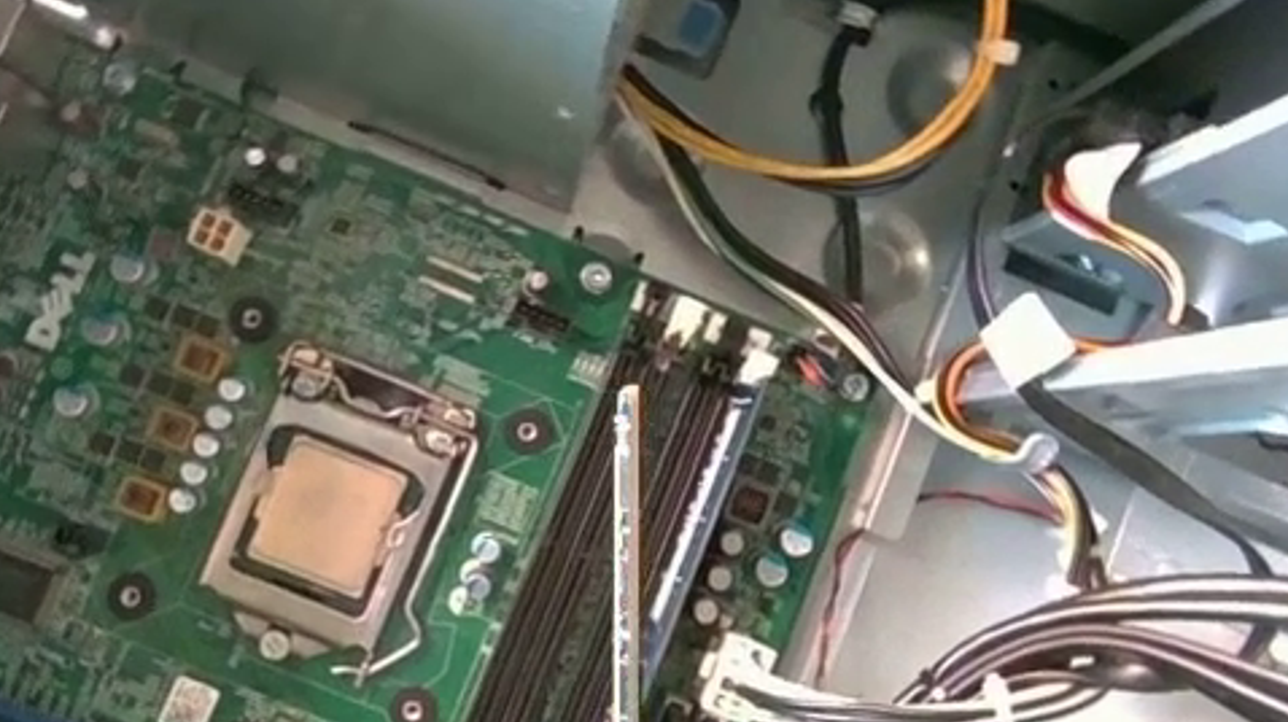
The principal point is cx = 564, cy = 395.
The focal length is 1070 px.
<question>Give three numbers, x, y, z, in mm: the position of the CPU socket relative to the camera, with axes x forward, y right, z up.</question>
<answer>(266, -50, -16)</answer>
